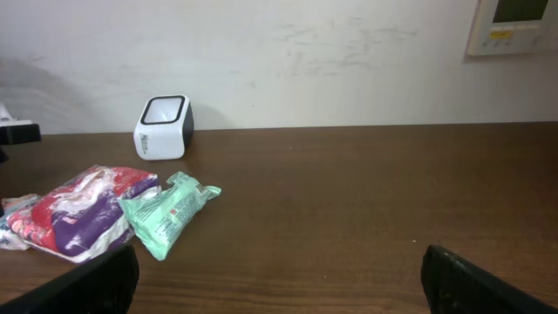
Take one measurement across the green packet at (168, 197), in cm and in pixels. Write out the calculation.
Physical span ≈ 10.0 cm
Edges: (137, 235), (187, 175)
Span in the image = √((187 - 137)² + (235 - 175)²) = 78 px
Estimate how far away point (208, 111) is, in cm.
63.3
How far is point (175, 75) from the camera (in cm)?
59.8
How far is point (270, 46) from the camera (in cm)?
55.8
